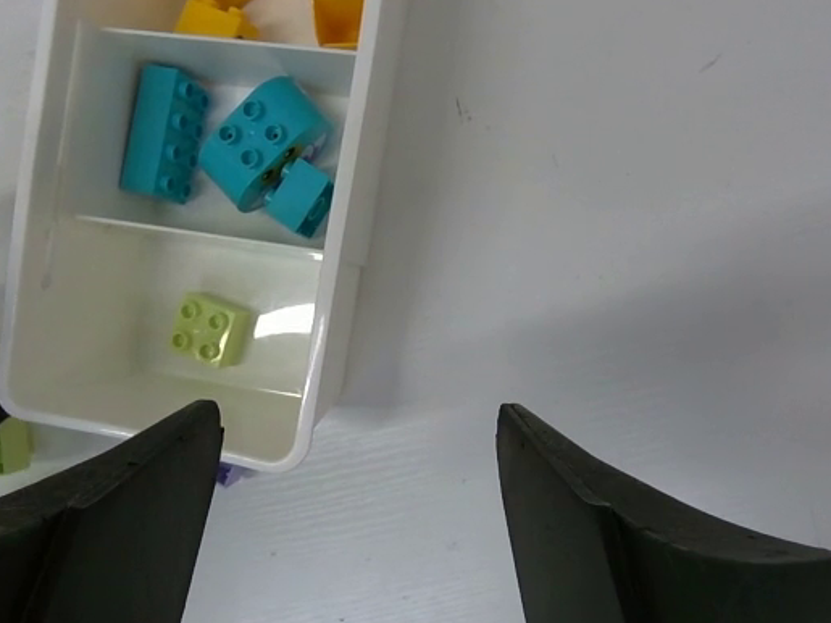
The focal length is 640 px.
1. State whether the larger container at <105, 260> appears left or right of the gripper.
Left
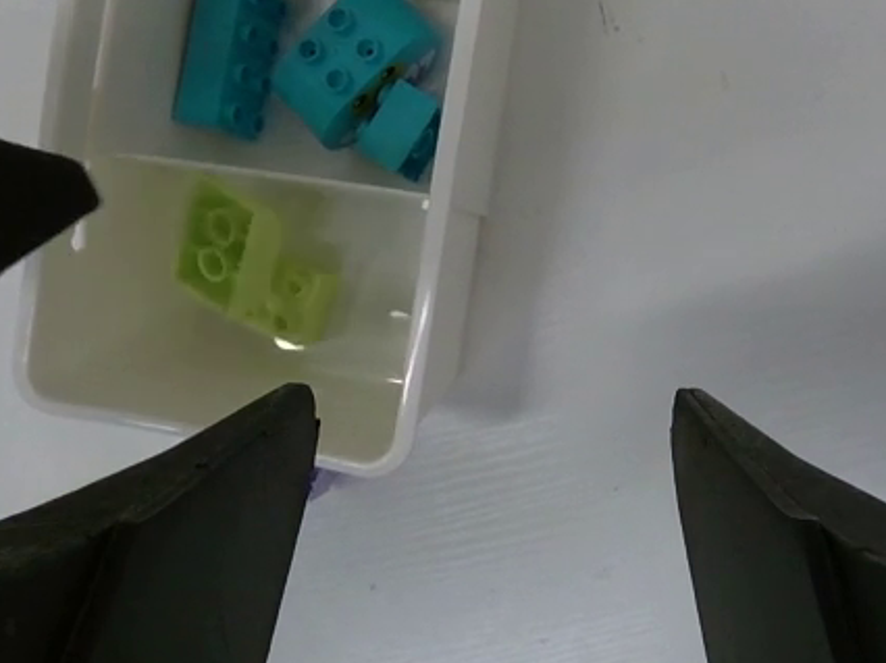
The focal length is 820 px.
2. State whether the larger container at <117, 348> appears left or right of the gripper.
Left
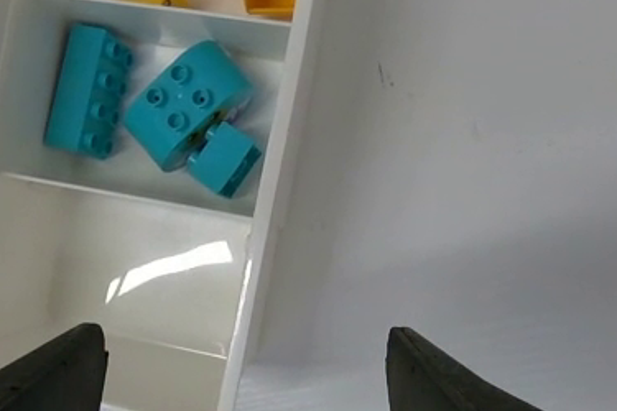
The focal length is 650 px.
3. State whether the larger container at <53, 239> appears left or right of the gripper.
Left
